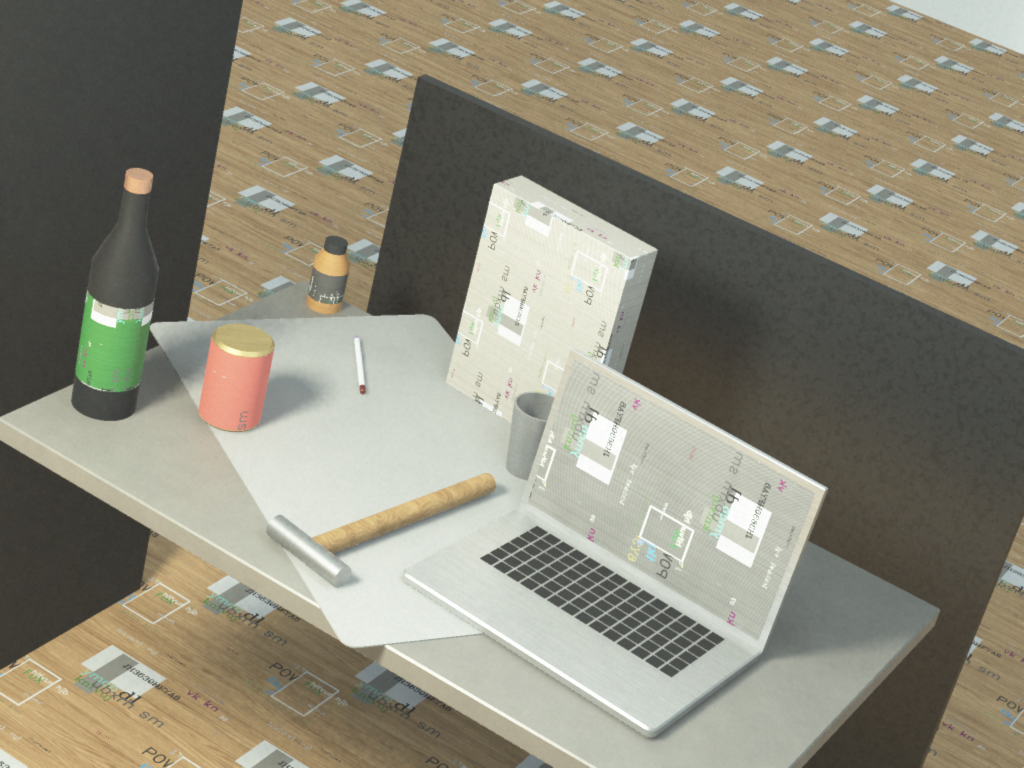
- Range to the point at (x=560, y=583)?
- The camera is 2.4 m from the point at (x=560, y=583).
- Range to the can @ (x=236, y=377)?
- The camera is 2.5 m from the can @ (x=236, y=377).
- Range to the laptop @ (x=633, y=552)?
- The camera is 2.5 m from the laptop @ (x=633, y=552).
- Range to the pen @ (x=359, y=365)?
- The camera is 2.8 m from the pen @ (x=359, y=365).
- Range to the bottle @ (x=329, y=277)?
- The camera is 2.9 m from the bottle @ (x=329, y=277).
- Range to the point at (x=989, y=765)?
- The camera is 3.4 m from the point at (x=989, y=765).
